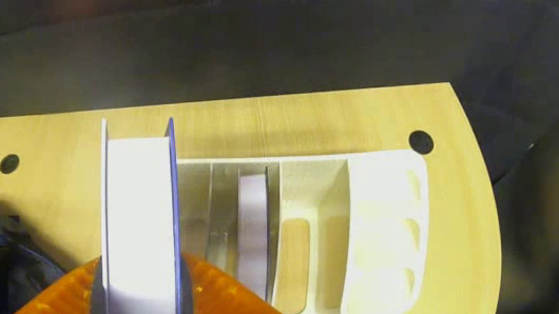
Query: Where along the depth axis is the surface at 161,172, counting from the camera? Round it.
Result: 16 cm.
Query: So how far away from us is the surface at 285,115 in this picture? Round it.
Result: 64 cm.
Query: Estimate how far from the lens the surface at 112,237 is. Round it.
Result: 13 cm.
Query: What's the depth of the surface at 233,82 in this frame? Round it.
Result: 58 cm.
